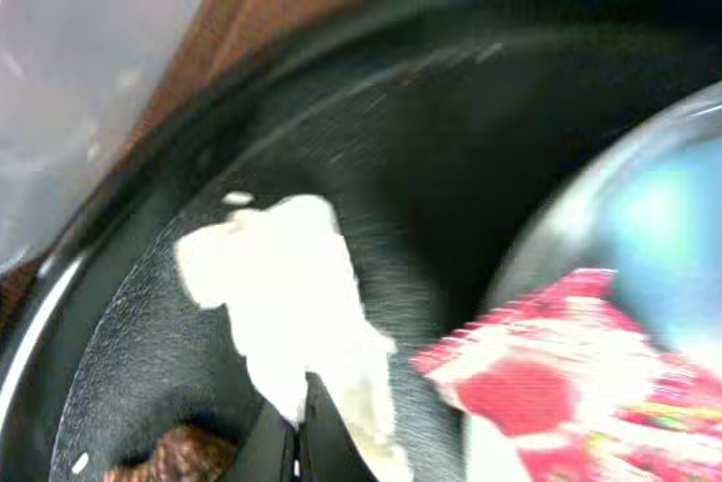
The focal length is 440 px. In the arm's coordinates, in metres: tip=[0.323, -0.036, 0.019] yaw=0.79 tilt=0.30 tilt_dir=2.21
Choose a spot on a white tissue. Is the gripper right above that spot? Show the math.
White tissue: pixel (264, 263)
Where the gripper would land: (292, 334)
Offset right in the image ≈ -0.008 m
Offset up in the image ≈ 0.024 m
Image right, in the arm's axes = (cos(yaw), sin(yaw)) = (cos(0.79), sin(0.79)) = (0.704, 0.710)
Image up, in the arm's axes = (-sin(yaw), cos(yaw)) = (-0.710, 0.704)
Move = offset right × image right + offset up × image up = -0.008 × (0.704, 0.710) + 0.024 × (-0.710, 0.704) = (-0.023, 0.011) m
Goal = tip + move = (0.323, -0.036) + (-0.023, 0.011) = (0.300, -0.025) m
Distance to move = √((-0.023)² + 0.011²) = 0.025 m
Lined up (within 0.02 m)? 0.025 ≥ 0.02, so no
